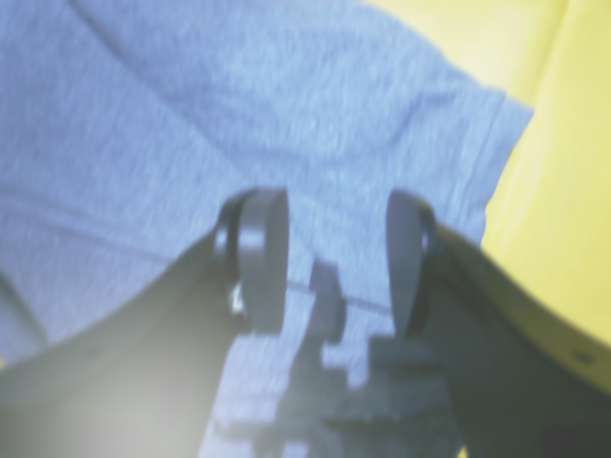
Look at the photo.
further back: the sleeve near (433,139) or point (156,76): point (156,76)
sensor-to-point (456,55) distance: 23.7 centimetres
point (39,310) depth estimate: 21.1 centimetres
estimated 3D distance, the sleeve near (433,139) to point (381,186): 4.0 centimetres
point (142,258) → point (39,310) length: 6.0 centimetres
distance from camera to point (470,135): 18.5 centimetres
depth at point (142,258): 22.4 centimetres
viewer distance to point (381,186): 20.9 centimetres
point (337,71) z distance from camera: 19.3 centimetres
